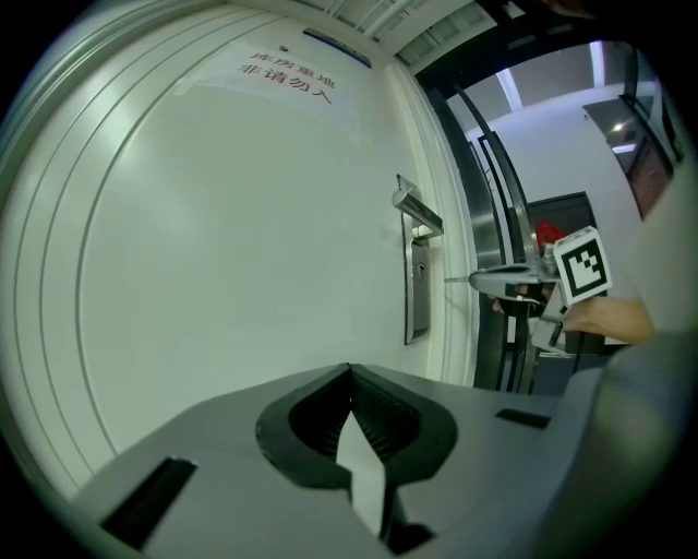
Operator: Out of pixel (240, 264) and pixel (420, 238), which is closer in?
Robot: In the depth comparison of pixel (240, 264) and pixel (420, 238), the closer one is pixel (240, 264).
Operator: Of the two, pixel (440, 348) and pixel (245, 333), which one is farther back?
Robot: Comparing pixel (245, 333) and pixel (440, 348), the more distant object is pixel (440, 348).
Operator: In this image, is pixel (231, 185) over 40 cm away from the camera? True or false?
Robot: False.
